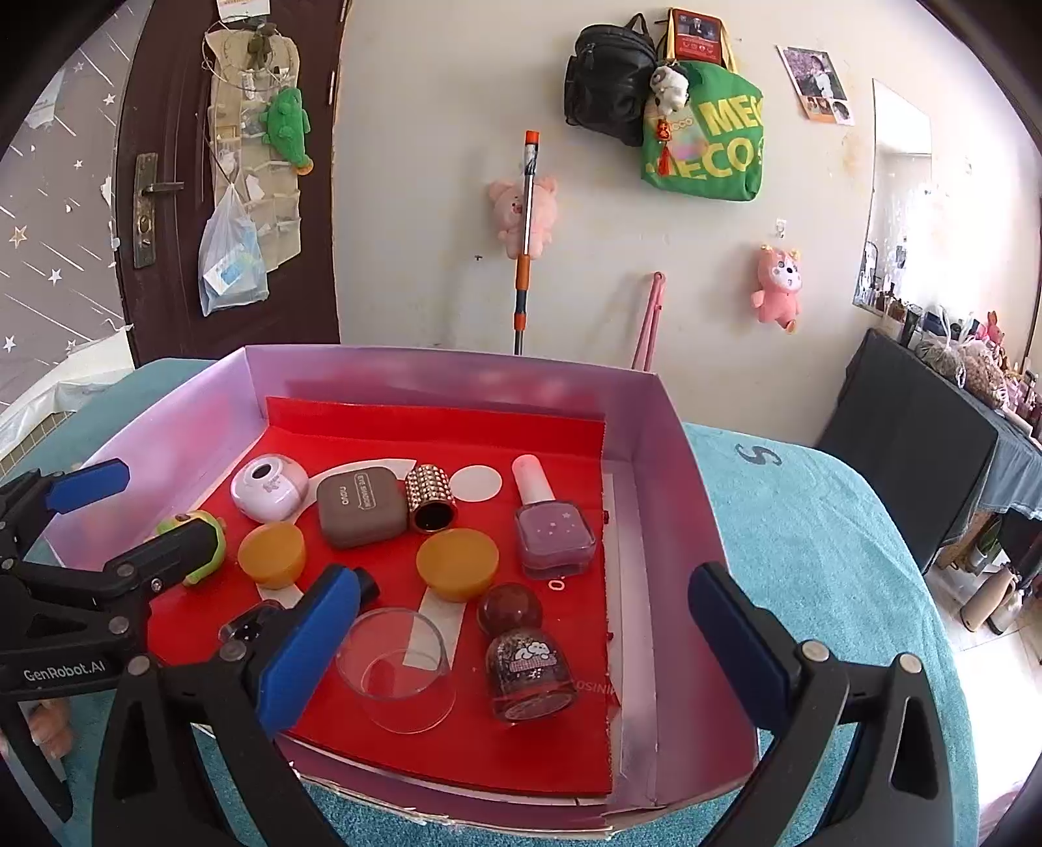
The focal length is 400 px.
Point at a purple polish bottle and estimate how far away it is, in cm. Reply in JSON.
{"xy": [551, 528], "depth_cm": 18.4}
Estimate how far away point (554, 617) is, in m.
0.166
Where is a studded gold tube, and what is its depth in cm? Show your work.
Pixel: (430, 499)
Edge pixels: (407, 502), (451, 493)
Span in pixels = √((451 − 407)² + (502 − 493)²) = 45 px
Actual span ≈ 2.3 cm
Distance = focal length × actual span ÷ span in pixels = 400 × 2.3 ÷ 45 = 20.4 cm
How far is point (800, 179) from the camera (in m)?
0.736
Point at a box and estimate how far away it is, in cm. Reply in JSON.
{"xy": [678, 483], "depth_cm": 16.6}
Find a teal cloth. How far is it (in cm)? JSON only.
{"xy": [815, 535], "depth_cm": 21.1}
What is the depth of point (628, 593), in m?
0.178
